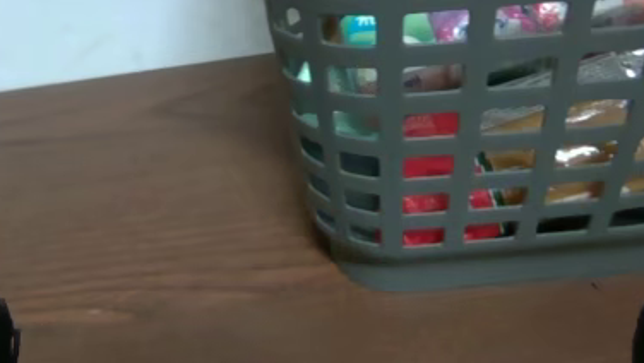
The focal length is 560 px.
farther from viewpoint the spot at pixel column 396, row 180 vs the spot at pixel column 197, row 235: The spot at pixel column 197, row 235.
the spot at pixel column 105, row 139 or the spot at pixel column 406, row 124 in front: The spot at pixel column 406, row 124.
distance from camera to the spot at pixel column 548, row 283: 328 millimetres.
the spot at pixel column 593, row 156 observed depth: 270 millimetres.
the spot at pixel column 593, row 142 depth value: 257 millimetres.
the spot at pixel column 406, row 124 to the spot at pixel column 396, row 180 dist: 28 millimetres.
